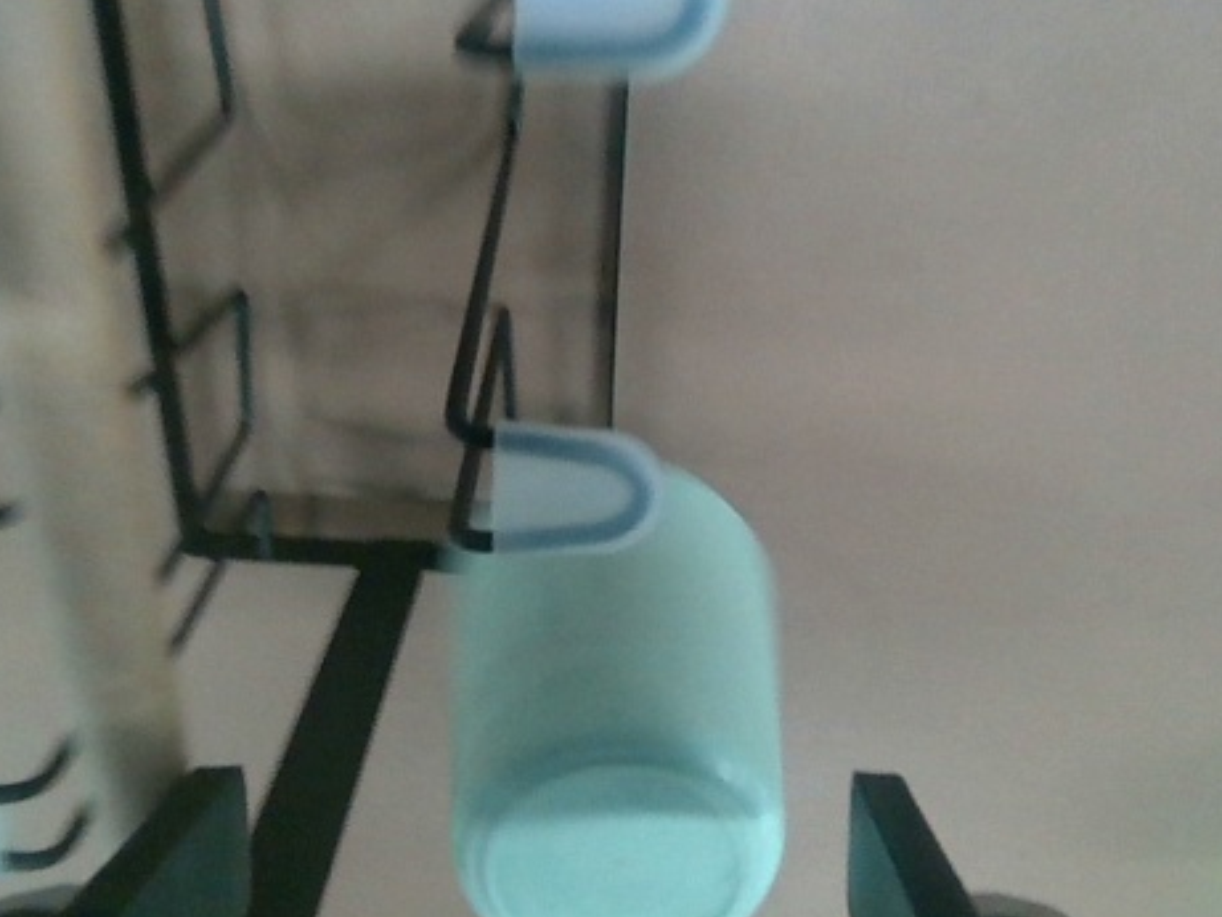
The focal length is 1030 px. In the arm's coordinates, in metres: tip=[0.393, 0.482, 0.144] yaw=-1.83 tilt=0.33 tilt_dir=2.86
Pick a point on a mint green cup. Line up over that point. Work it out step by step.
Mint green cup: at (621, 738)
Going straight down, the gripper lands at: (584, 403)
Offset right in the picture ~ 0.010 m
Offset up in the picture ~ -0.021 m
Picture right, in the arm's axes = (cos(yaw), sin(yaw)) = (cos(-1.83), sin(-1.83)) = (-0.256, -0.967)
Picture up, in the arm's axes = (-sin(yaw), cos(yaw)) = (0.967, -0.256)
Move = offset right * picture right + offset up * picture up = 0.010 * (-0.256, -0.967) + (-0.021) * (0.967, -0.256) = (-0.023, -0.004) m
New position = tip + move = (0.393, 0.482) + (-0.023, -0.004) = (0.370, 0.478) m
Length of the move = sqrt((-0.023)**2 + (-0.004)**2) = 0.023 m
Lined up to begin with (within 0.02 m)? 0.023 >= 0.02, so no
